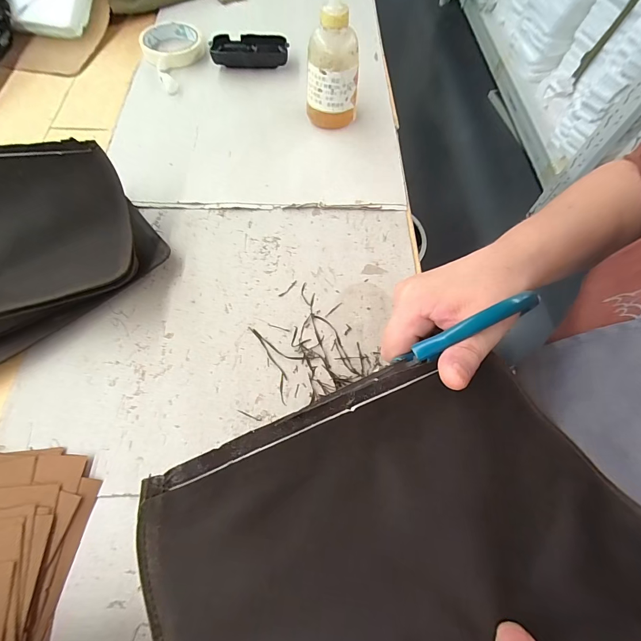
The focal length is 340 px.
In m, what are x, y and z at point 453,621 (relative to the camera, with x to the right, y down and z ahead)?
(0.056, 0.126, 0.145)

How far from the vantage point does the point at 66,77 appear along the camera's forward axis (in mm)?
482

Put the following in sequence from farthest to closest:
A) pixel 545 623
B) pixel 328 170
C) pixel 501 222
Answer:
pixel 501 222 > pixel 328 170 > pixel 545 623

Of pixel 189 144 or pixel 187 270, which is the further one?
pixel 189 144

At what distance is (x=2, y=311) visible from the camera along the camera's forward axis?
0.284 m

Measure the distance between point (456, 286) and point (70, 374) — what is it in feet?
1.066

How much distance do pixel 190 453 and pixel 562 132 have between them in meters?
1.683

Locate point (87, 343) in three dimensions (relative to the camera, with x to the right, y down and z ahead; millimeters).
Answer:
(-213, 21, 314)

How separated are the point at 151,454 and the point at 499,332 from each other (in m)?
0.270

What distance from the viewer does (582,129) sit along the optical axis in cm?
124.4

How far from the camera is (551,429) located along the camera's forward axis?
0.203 meters

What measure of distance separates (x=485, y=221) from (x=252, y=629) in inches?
74.23

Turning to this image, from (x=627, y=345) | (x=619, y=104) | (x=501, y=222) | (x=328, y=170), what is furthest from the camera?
(x=501, y=222)

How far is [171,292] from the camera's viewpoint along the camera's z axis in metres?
0.343

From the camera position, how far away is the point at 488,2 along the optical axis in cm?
193.6

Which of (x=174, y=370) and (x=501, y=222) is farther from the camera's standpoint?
(x=501, y=222)

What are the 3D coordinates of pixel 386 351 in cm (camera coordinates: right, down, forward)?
(4.6, 2.1, 23.7)

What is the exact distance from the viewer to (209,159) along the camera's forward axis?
42.7 cm

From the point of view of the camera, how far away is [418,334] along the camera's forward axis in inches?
8.99

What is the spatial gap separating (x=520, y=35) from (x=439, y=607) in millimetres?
2395

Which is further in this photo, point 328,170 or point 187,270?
point 328,170

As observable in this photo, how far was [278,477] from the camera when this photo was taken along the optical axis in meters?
0.167

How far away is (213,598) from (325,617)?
0.048m
